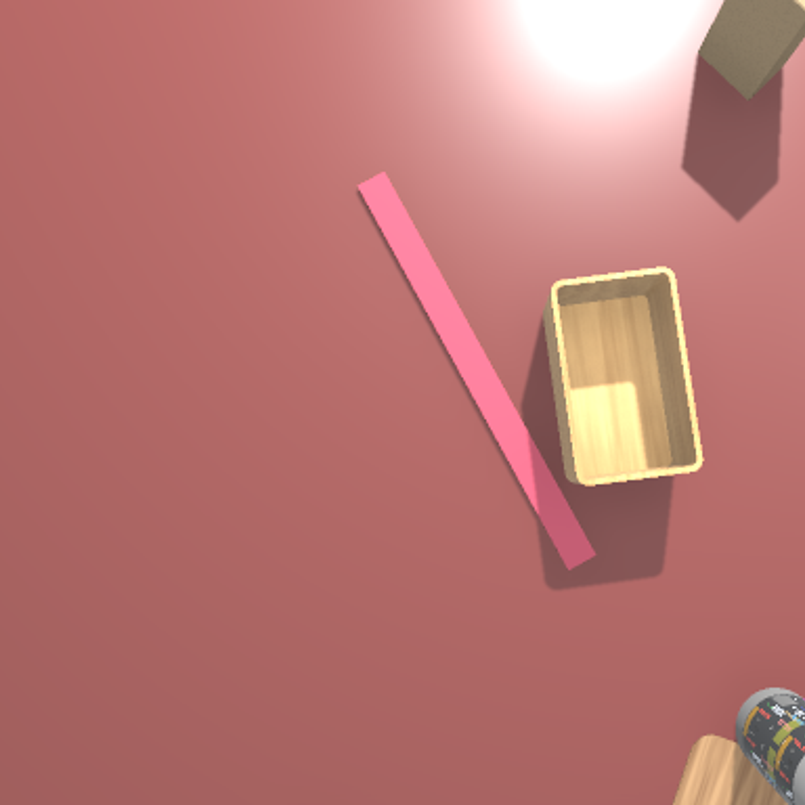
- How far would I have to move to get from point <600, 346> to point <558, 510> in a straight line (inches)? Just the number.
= 4
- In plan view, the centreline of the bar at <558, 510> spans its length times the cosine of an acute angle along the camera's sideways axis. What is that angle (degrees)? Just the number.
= 62
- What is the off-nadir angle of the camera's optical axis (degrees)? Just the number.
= 7
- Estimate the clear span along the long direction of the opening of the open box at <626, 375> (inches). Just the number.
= 4
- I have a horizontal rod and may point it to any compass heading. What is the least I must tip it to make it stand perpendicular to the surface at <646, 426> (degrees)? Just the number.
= 90
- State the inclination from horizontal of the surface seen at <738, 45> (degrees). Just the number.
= 90
